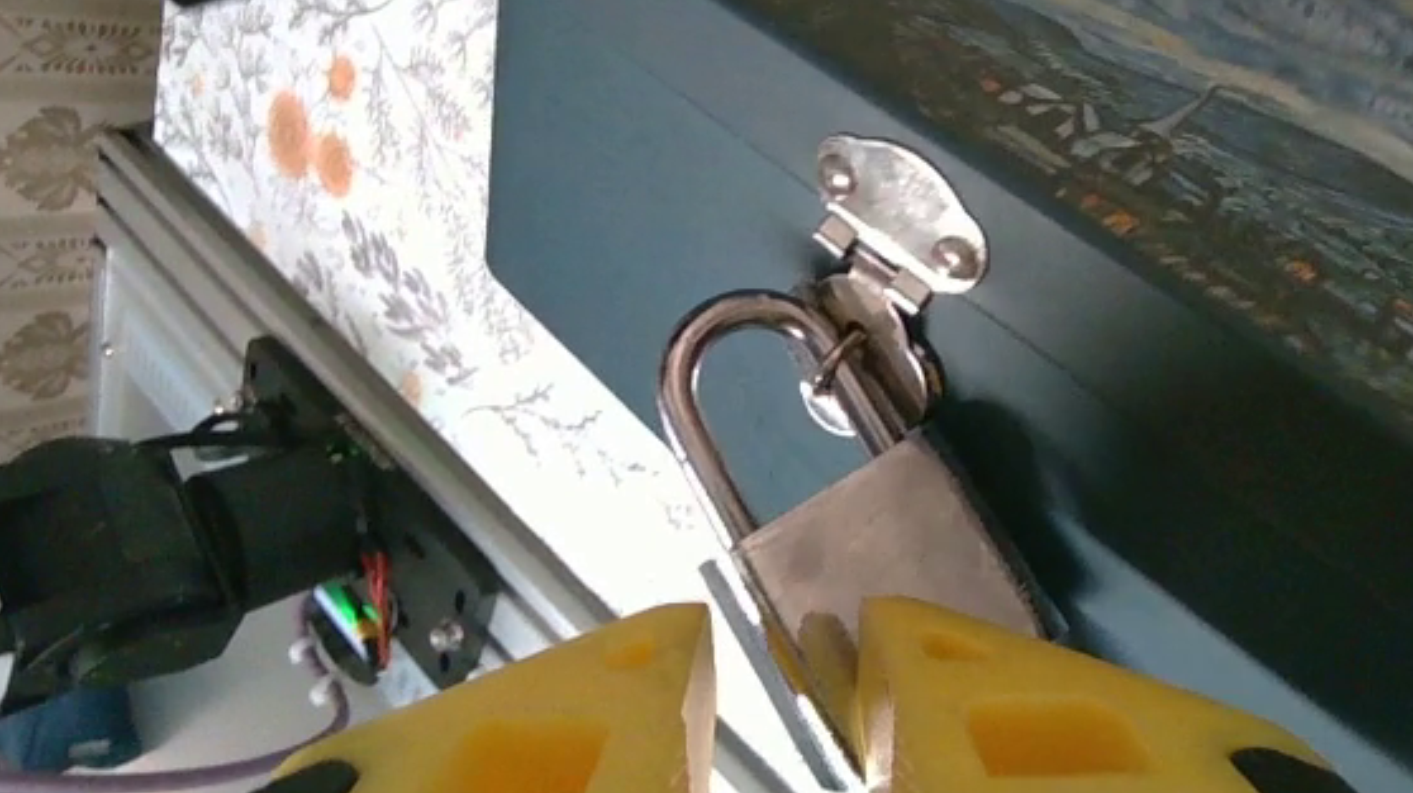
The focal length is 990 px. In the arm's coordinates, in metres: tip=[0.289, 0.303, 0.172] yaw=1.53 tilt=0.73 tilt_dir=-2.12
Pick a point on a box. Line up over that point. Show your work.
Box: pixel (695, 117)
Where the gripper would land: (793, 641)
Error right in the image ~ -0.030 m
Error up in the image ~ 0.051 m
Image right, in the arm's axes = (cos(yaw), sin(yaw)) = (cos(1.53), sin(1.53)) = (0.041, 0.999)
Image up, in the arm's axes = (-sin(yaw), cos(yaw)) = (-0.999, 0.041)
Move = error right * image right + error up * image up = -0.030 * (0.041, 0.999) + 0.051 * (-0.999, 0.041) = (-0.052, -0.028) m
Goal = tip + move = (0.289, 0.303) + (-0.052, -0.028) = (0.237, 0.275) m
Distance to move = sqrt((-0.052)**2 + (-0.028)**2) = 0.059 m
Already lined up (within 0.02 m)? 0.059 >= 0.02, so no
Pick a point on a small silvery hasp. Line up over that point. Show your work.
Small silvery hasp: pixel (897, 214)
Where the gripper would land: (793, 641)
Error right in the image ~ 0.000 m
Error up in the image ~ 0.039 m
Image right, in the arm's axes = (cos(yaw), sin(yaw)) = (cos(1.53), sin(1.53)) = (0.041, 0.999)
Image up, in the arm's axes = (-sin(yaw), cos(yaw)) = (-0.999, 0.041)
Move = error right * image right + error up * image up = 0.000 * (0.041, 0.999) + 0.039 * (-0.999, 0.041) = (-0.039, 0.002) m
Goal = tip + move = (0.289, 0.303) + (-0.039, 0.002) = (0.250, 0.305) m
Distance to move = sqrt((-0.039)**2 + 0.002**2) = 0.039 m
Already lined up (within 0.02 m)? 0.039 >= 0.02, so no
